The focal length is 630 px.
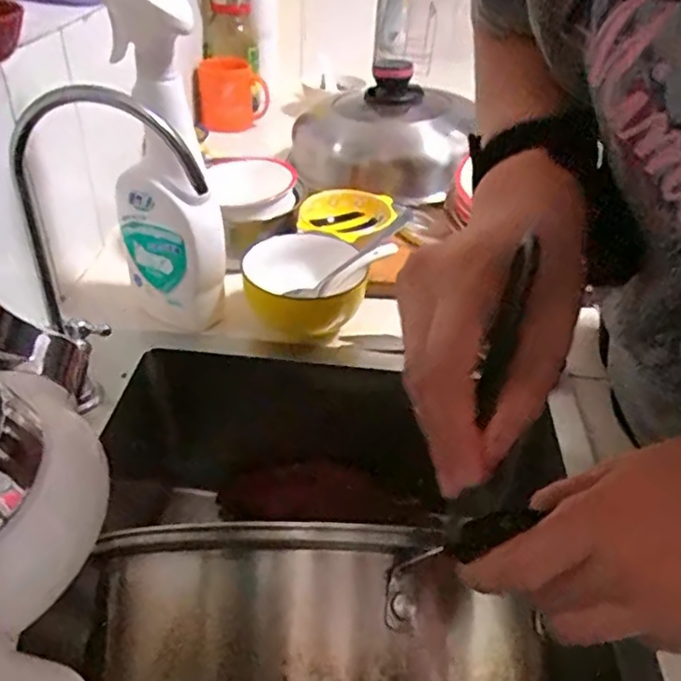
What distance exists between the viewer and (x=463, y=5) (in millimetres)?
1454

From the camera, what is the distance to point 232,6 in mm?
1061

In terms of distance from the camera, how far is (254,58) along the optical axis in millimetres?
1095

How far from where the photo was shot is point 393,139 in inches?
32.60

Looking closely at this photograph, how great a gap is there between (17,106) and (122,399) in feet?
0.857

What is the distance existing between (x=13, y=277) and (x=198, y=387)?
0.192 m

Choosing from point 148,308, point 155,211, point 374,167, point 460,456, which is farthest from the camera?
point 374,167

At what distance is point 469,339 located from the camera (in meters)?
0.238

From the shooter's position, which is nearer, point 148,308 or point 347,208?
point 148,308

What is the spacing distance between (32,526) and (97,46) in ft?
2.158

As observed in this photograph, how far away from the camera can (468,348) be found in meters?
0.238

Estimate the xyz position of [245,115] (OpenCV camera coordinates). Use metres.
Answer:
(-0.159, -0.378, 1.065)

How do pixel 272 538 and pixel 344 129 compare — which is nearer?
pixel 272 538

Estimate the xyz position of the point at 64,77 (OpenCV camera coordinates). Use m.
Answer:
(-0.265, -0.253, 0.608)

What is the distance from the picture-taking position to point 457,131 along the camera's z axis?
84.7 cm

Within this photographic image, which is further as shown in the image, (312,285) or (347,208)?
(347,208)

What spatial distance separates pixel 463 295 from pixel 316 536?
13.9cm

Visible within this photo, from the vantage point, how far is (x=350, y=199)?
2.378ft

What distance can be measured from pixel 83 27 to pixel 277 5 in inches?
24.80

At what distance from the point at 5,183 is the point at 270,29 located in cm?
78.2

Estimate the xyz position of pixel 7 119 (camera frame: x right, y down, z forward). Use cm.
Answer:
(-27.4, -18.2, 52.1)

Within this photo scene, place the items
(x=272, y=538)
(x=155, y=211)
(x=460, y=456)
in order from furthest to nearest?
(x=155, y=211), (x=272, y=538), (x=460, y=456)

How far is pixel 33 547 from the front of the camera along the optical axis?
0.443ft
